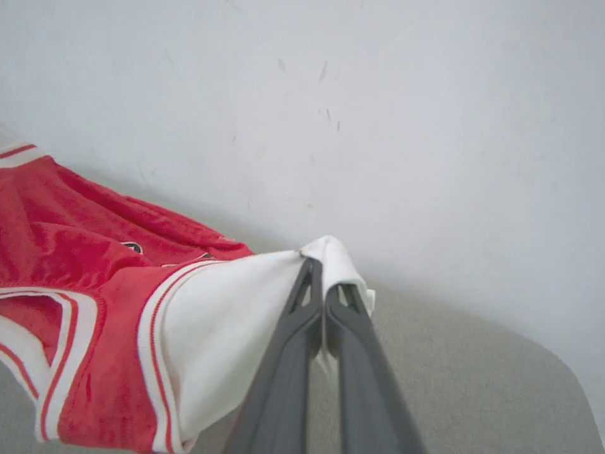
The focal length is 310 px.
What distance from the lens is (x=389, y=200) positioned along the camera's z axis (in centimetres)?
50.6

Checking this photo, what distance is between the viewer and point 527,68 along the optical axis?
1.124 ft

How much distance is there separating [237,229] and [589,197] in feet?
1.973

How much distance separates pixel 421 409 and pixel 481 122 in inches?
14.26

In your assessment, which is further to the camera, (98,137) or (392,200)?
(98,137)

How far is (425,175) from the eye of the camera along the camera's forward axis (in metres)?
0.461

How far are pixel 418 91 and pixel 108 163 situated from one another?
25.71 inches

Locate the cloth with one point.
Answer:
(227, 327)

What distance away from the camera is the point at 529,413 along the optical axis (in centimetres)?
34.7

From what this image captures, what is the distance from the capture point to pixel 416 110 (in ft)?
1.363

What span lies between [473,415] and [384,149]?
1.190ft

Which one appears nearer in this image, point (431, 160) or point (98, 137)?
point (431, 160)

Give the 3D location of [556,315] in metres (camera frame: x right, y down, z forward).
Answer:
(0.443, 0.155, 0.503)

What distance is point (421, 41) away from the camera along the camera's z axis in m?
0.372

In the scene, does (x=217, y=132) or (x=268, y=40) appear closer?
(x=268, y=40)

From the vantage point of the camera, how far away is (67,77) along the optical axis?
0.607 m

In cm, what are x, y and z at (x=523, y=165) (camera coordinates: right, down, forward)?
(30.2, -8.4, 40.1)

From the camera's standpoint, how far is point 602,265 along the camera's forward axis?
16.85 inches
